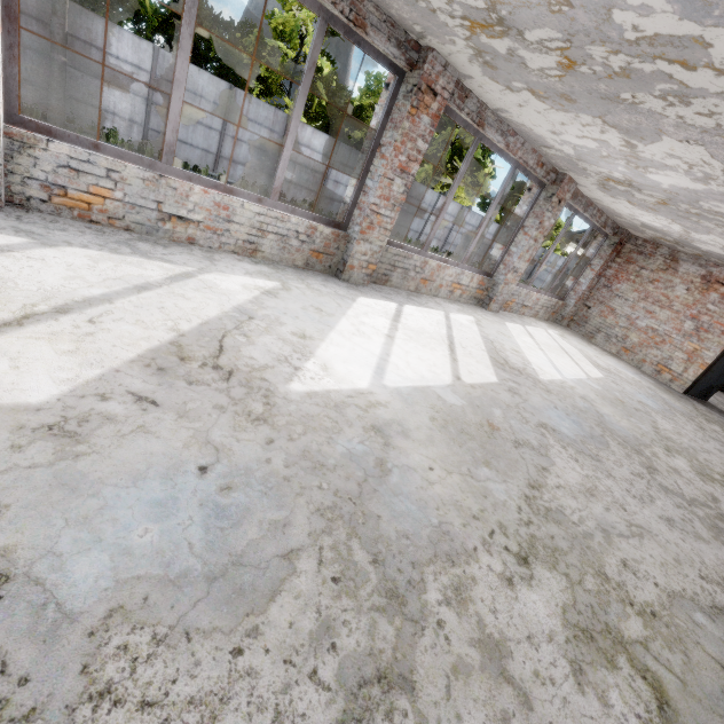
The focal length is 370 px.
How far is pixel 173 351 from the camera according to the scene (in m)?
2.61

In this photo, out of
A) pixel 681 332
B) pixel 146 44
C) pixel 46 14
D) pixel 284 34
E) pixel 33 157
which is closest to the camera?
pixel 33 157

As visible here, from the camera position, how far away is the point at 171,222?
14.2 ft

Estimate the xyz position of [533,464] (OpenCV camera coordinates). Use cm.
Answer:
(154, 92, 329)

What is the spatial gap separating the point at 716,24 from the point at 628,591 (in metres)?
3.67

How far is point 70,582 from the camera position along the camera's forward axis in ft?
4.16

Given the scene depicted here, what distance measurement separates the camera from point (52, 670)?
1.08 meters

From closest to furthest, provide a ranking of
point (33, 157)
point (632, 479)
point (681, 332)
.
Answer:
1. point (33, 157)
2. point (632, 479)
3. point (681, 332)

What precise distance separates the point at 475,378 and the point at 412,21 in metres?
4.19

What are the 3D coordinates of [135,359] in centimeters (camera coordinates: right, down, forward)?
(-147, -2, 238)

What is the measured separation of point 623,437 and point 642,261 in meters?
8.47

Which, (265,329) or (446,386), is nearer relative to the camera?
(265,329)

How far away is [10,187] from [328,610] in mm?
4540

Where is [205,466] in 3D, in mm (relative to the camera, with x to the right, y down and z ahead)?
(-806, 541, 1891)

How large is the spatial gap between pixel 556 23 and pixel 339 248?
354cm

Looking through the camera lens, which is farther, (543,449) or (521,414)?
(521,414)

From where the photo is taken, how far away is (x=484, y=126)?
19.6 ft

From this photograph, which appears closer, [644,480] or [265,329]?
[265,329]

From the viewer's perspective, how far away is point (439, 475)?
8.54 ft

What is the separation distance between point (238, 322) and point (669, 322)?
39.3ft

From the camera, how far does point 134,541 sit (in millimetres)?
1461

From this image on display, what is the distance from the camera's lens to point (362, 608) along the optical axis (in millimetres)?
1589

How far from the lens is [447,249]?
29.2m
